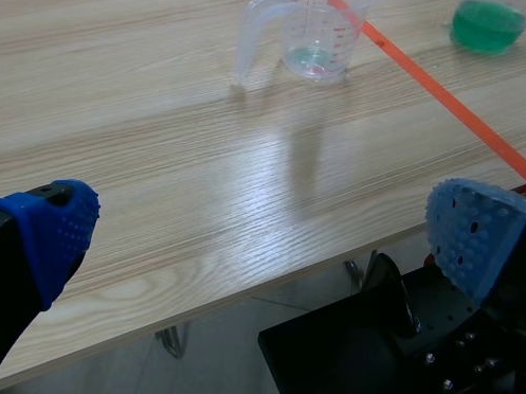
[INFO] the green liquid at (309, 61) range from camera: 428 mm.
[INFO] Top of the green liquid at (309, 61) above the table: 37 mm.
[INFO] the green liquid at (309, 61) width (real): 47 mm.
